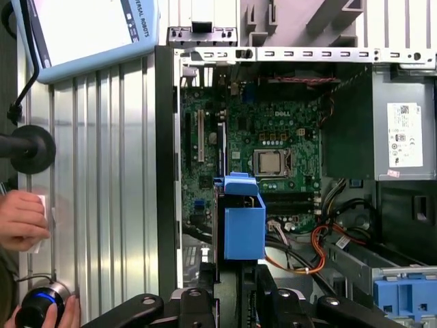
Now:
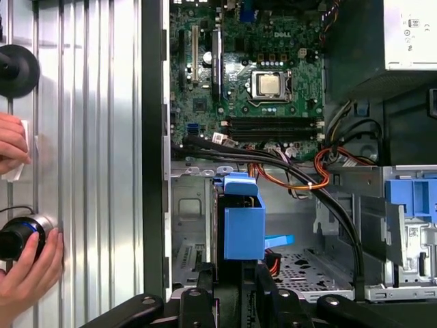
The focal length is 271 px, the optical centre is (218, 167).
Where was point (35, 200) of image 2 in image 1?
[53, 268]
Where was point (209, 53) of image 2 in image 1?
[214, 134]
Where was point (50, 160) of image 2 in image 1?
[66, 232]
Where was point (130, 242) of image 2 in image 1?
hidden
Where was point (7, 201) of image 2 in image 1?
[27, 270]
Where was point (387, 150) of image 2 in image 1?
[379, 219]
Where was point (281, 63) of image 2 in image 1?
[281, 142]
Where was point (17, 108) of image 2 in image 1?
[35, 183]
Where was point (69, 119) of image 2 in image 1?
[83, 193]
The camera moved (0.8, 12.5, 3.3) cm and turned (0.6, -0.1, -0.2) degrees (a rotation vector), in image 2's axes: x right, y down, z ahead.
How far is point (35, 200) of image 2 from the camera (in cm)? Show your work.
In image 1: (53, 268)
Lens distortion: small
With the camera's turn undone = (53, 268) rotated by (-0.6, 0.1, 0.2) degrees = (53, 271)
Disparity in y = 271 - 200 = 71 px
Pixels from centre = 271 - 167 = 104 px
Depth = (focal length * move down - pixels from centre * move ahead) / disparity = (271 * 12.5 - 104 * 3.3) / 71 = (3387.5 - 343.2) / 71 = 3044.3 / 71 = 42.9 cm
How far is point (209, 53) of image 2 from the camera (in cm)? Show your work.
In image 1: (214, 134)
Lens distortion: small
With the camera's turn undone = (214, 134) rotated by (-0.6, 0.1, 0.2) degrees = (215, 137)
Disparity in y = 137 - 53 = 84 px
Pixels from centre = 137 - 167 = -30 px
Depth = (focal length * move down - pixels from centre * move ahead) / disparity = (271 * 12.5 - (-30) * 3.3) / 84 = (3387.5 - (-99)) / 84 = 3486.5 / 84 = 41.5 cm
